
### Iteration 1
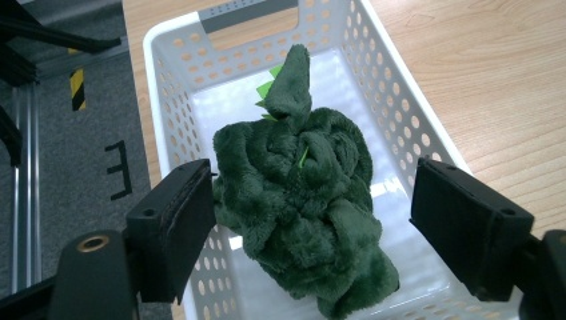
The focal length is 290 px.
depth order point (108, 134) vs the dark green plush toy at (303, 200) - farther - Point (108, 134).

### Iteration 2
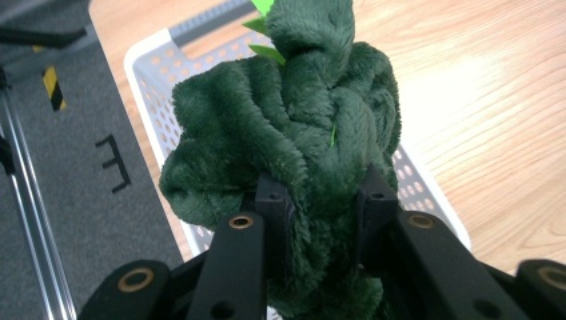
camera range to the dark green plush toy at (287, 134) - 3.2 in.
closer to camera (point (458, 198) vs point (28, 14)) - Point (458, 198).
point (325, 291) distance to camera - 3.3 in.
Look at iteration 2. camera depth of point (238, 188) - 3.8 in.
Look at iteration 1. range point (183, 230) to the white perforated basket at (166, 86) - 7.1 in.
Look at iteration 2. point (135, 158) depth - 37.7 in.
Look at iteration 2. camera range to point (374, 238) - 3.0 in.
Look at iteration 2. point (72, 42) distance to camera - 41.6 in.
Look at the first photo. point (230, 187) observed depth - 6.2 in.
